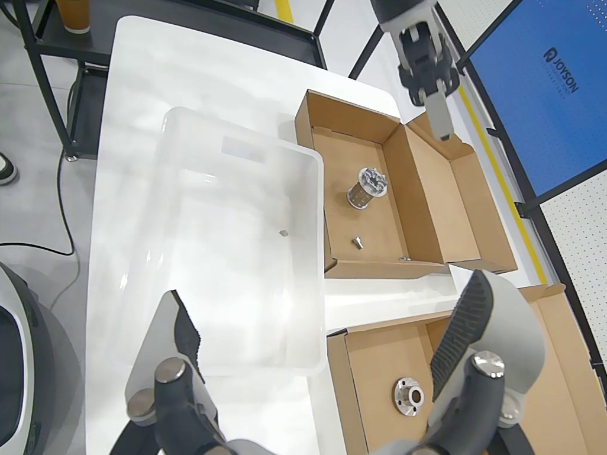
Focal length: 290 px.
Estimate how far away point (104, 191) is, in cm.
33.7
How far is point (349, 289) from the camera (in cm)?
45.9
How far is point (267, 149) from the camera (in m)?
0.390
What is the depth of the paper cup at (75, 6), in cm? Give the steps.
True size ≈ 6.6 cm
Endpoints: (57, 6), (89, 6)
Apparent size = 89 - 57 = 32 px
Depth = focal length * true size / apparent size = 290 * 6.6 / 32 = 59.8 cm
